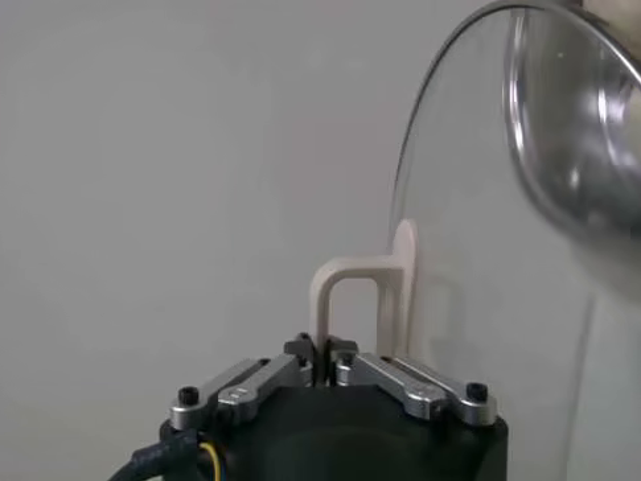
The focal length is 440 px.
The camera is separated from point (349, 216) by 54.2 centimetres.
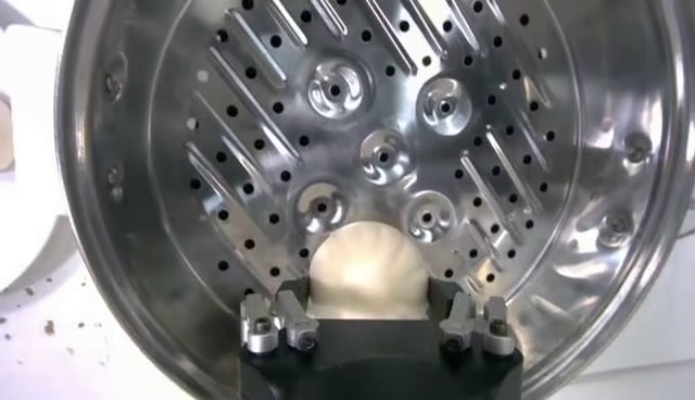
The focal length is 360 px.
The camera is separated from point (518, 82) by 23.4 centimetres.
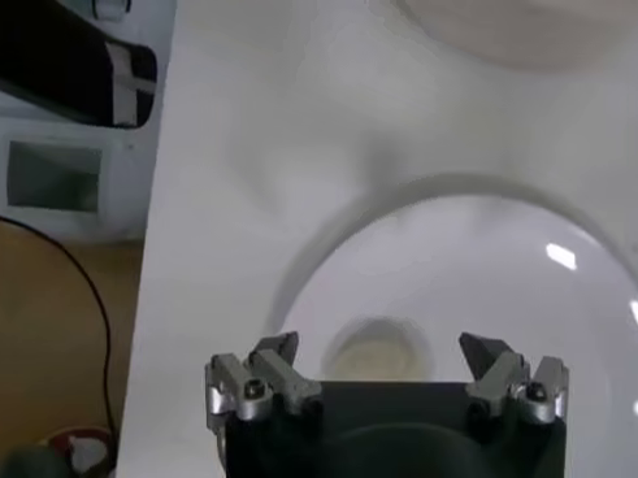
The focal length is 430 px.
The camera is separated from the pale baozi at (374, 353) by 32.3 centimetres.
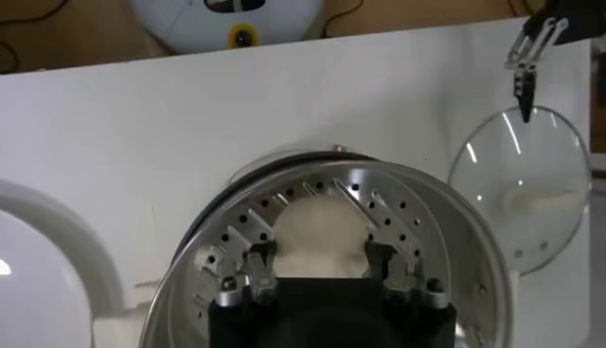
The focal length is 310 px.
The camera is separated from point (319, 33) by 101.0 centimetres.
